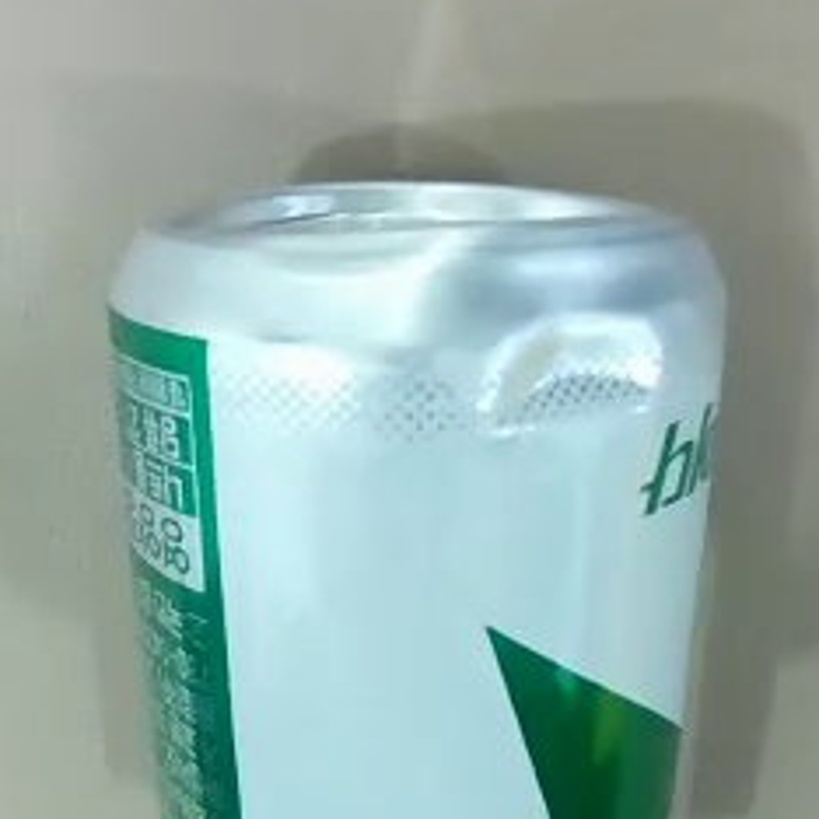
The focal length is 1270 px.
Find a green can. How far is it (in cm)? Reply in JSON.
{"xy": [407, 673], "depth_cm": 9.7}
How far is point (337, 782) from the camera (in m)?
0.101
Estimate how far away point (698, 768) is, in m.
0.159
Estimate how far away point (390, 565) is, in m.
0.094
